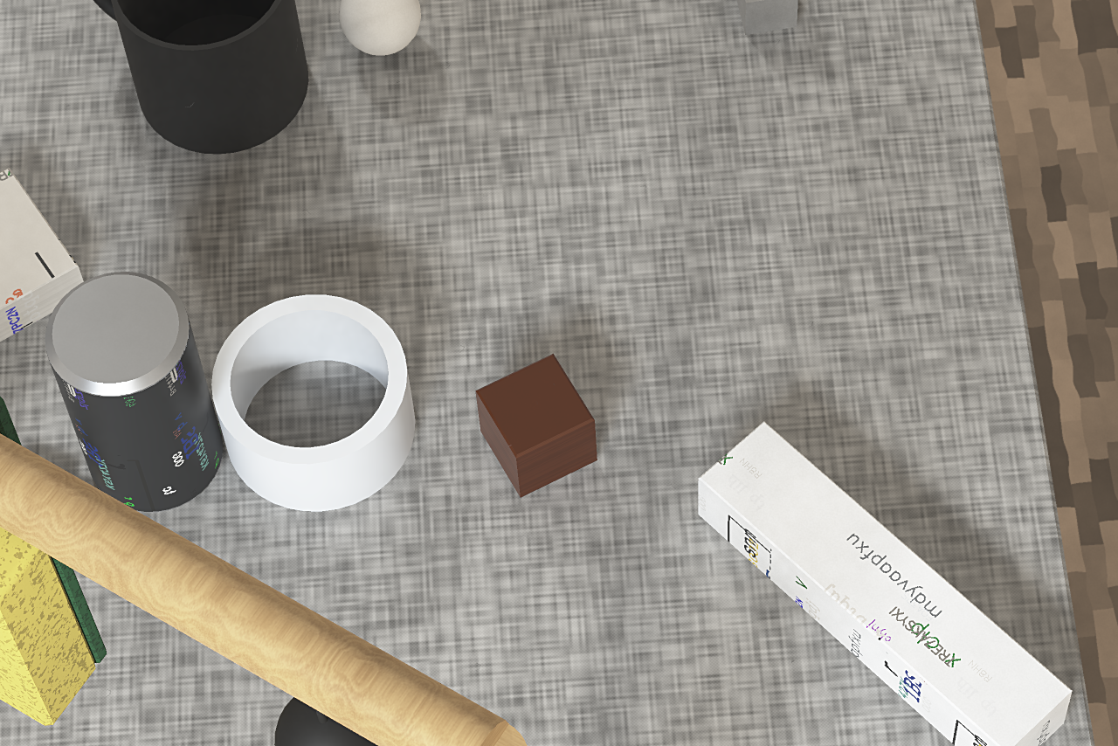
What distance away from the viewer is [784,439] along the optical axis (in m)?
1.435

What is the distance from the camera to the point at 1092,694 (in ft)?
7.706

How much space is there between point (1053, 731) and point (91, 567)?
1.812 feet

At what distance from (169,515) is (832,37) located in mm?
433

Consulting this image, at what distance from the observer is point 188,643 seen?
4.711 ft

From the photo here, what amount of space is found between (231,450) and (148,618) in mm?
90

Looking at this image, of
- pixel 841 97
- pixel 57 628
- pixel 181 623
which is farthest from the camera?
pixel 841 97

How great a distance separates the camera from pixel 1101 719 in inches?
92.05

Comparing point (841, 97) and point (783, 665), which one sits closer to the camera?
point (783, 665)

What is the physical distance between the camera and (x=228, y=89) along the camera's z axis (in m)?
1.530

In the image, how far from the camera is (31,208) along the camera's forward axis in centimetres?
153.1

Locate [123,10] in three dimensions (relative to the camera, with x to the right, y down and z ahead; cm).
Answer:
(-22.1, -18.4, 154.5)

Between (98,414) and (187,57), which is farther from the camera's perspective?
(187,57)

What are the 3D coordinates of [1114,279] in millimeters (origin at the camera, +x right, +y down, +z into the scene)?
(464, -78, 2536)

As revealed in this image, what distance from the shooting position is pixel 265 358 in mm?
1489

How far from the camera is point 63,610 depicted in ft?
3.525

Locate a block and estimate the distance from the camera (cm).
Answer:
[536, 424], 143.9 cm

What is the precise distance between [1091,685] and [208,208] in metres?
1.043
